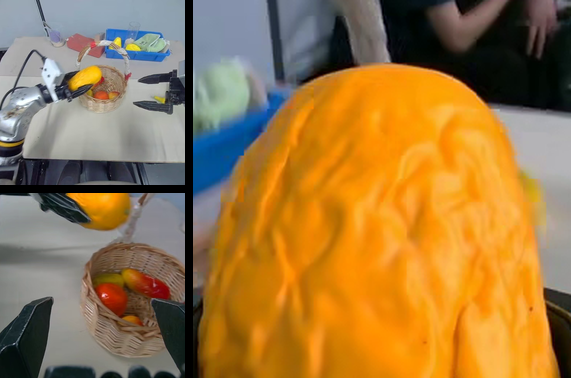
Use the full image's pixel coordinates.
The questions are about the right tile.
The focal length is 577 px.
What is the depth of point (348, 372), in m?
0.062
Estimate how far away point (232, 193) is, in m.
0.085
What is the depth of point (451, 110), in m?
0.081
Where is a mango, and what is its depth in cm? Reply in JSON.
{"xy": [379, 345], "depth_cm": 6.2}
